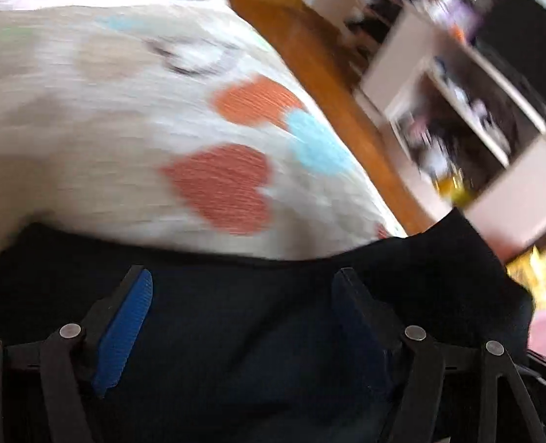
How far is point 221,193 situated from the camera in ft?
0.768

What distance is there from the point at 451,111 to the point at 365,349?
1.650m

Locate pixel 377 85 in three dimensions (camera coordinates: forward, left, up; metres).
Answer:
(1.493, -0.605, 0.742)

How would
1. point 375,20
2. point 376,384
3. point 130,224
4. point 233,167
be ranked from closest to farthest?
1. point 376,384
2. point 130,224
3. point 233,167
4. point 375,20

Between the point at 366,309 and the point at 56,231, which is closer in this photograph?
the point at 366,309

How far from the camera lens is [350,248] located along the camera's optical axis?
25.9cm

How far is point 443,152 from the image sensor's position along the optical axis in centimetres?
122.7

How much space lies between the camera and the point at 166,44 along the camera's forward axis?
13.05 inches

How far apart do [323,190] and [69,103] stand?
264 mm

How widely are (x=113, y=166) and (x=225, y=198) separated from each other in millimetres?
93

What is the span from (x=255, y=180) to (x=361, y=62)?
7.002 ft

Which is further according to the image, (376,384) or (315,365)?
(315,365)

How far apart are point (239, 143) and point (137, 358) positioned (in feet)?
0.663

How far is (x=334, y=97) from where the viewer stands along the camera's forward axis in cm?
161.2

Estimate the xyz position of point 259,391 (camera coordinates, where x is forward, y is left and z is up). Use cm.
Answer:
(15.6, 0.5, -10.0)

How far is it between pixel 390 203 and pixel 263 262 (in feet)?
3.765

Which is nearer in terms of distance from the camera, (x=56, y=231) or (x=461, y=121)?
(x=56, y=231)

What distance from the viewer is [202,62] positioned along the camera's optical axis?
1.075ft

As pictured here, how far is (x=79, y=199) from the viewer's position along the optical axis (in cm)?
18.5

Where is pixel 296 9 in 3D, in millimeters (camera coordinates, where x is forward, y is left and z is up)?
(2603, -308, 2219)

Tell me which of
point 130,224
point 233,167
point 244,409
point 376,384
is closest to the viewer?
point 376,384

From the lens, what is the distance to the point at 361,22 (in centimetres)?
175.0

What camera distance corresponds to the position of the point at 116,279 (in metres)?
0.156
